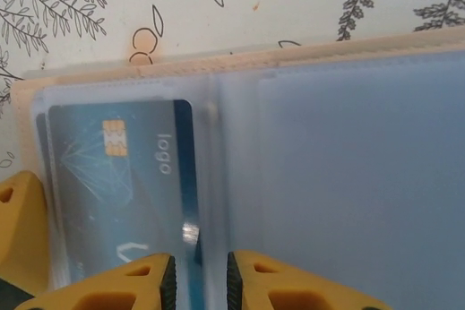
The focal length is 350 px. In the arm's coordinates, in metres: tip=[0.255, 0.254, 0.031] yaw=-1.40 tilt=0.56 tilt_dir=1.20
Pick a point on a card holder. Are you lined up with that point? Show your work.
Card holder: pixel (342, 178)
Where the gripper would land: (218, 252)
Offset right in the image ~ 0.032 m
Offset up in the image ~ 0.025 m
Image right, in the arm's axes = (cos(yaw), sin(yaw)) = (cos(-1.40), sin(-1.40)) = (0.170, -0.985)
Image up, in the arm's axes = (-sin(yaw), cos(yaw)) = (0.985, 0.170)
Move = offset right * image right + offset up * image up = 0.032 * (0.170, -0.985) + 0.025 * (0.985, 0.170) = (0.030, -0.027) m
New position = tip + move = (0.255, 0.254) + (0.030, -0.027) = (0.285, 0.227) m
Distance to move = sqrt(0.030**2 + (-0.027)**2) = 0.040 m
Lined up (within 0.02 m)? 0.040 >= 0.02, so no
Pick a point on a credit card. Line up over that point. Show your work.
Credit card: pixel (123, 186)
Where the gripper would land: (218, 252)
Offset right in the image ~ -0.032 m
Offset up in the image ~ 0.017 m
Image right, in the arm's axes = (cos(yaw), sin(yaw)) = (cos(-1.40), sin(-1.40)) = (0.170, -0.985)
Image up, in the arm's axes = (-sin(yaw), cos(yaw)) = (0.985, 0.170)
Move = offset right * image right + offset up * image up = -0.032 * (0.170, -0.985) + 0.017 * (0.985, 0.170) = (0.011, 0.034) m
New position = tip + move = (0.255, 0.254) + (0.011, 0.034) = (0.266, 0.288) m
Distance to move = sqrt(0.011**2 + 0.034**2) = 0.036 m
Already lined up (within 0.02 m)? 0.036 >= 0.02, so no
